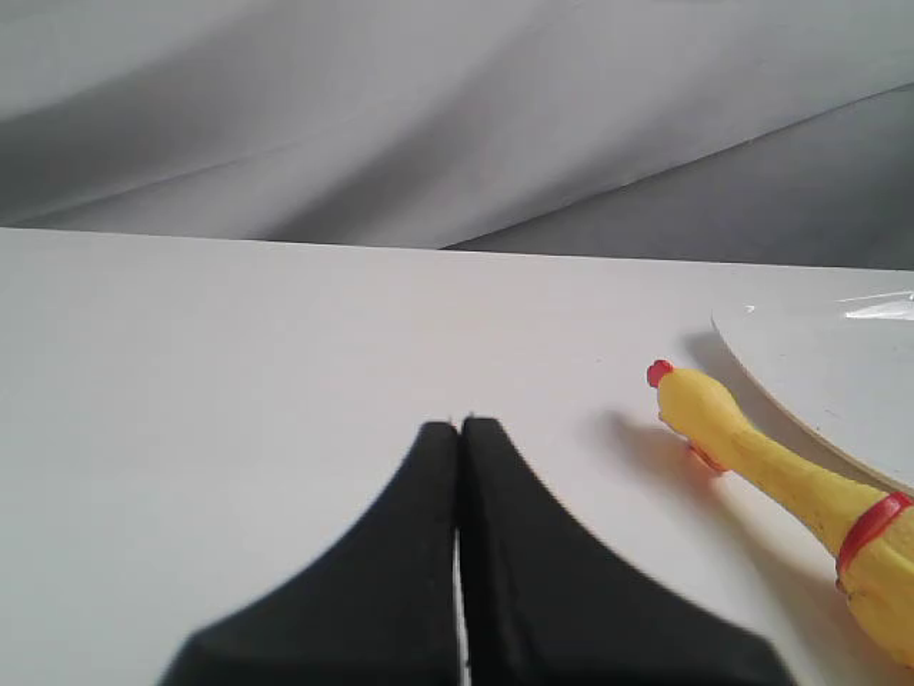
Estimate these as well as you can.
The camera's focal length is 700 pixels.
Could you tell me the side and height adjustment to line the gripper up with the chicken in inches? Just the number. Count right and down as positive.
(+6.4, +4.3)

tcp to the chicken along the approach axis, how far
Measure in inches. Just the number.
5.4

